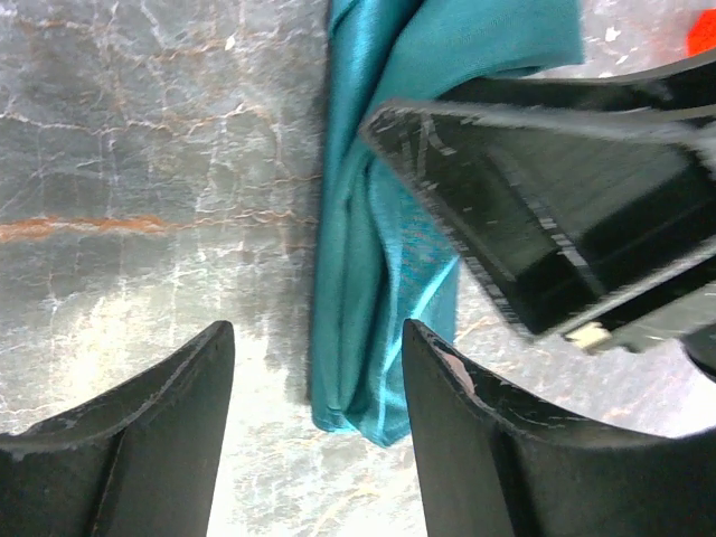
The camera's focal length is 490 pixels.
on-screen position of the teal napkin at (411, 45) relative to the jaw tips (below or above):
above
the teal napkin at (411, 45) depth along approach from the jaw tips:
9.1 cm
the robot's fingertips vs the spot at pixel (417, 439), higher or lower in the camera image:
higher
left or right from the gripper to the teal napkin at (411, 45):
right
